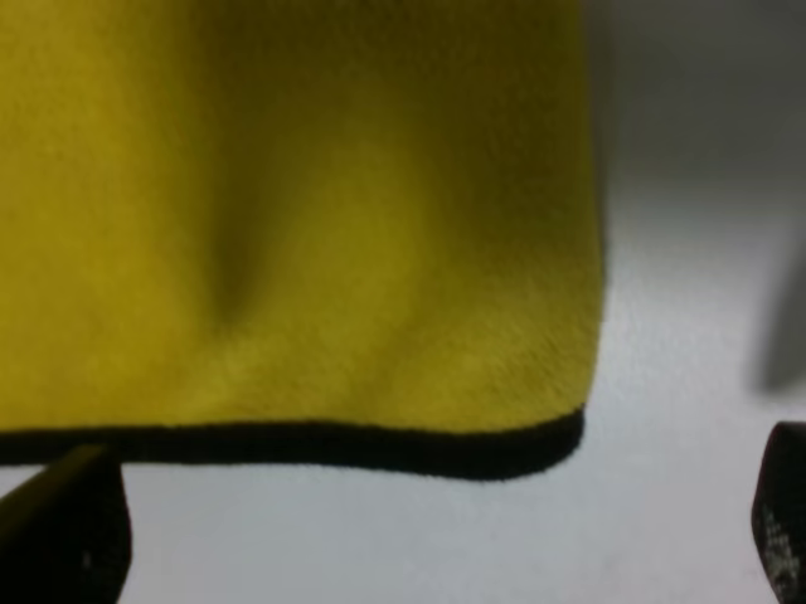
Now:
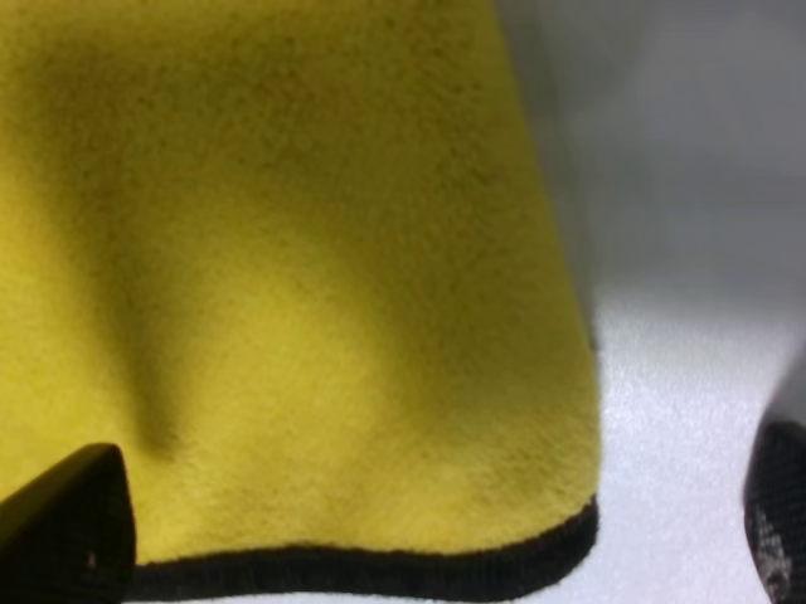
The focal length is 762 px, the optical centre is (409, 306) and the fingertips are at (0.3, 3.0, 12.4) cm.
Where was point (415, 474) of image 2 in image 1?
[439, 361]
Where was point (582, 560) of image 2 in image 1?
[566, 457]
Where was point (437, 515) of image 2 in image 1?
[452, 398]
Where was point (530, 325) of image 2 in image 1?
[557, 240]
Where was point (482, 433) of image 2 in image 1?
[502, 330]
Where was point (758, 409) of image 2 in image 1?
[746, 339]
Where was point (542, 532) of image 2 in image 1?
[538, 423]
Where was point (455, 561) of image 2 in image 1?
[460, 441]
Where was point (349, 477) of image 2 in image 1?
[375, 363]
